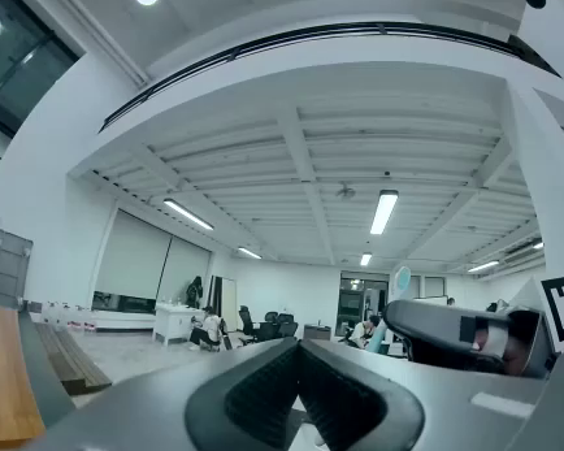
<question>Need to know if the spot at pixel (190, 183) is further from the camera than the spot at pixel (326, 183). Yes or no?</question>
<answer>Yes.</answer>
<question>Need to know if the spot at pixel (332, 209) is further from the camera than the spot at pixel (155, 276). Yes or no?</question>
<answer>No.</answer>
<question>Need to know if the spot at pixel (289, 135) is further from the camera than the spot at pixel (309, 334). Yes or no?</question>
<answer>No.</answer>
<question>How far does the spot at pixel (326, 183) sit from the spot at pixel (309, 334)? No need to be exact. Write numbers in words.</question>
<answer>Four hundred forty-seven centimetres.</answer>
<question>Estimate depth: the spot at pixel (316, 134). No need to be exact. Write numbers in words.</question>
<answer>One hundred seventy-seven centimetres.</answer>
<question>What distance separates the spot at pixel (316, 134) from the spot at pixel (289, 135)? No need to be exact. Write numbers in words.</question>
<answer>Thirty-four centimetres.</answer>
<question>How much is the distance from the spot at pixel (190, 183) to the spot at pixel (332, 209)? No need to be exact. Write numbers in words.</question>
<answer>Two hundred twenty-four centimetres.</answer>
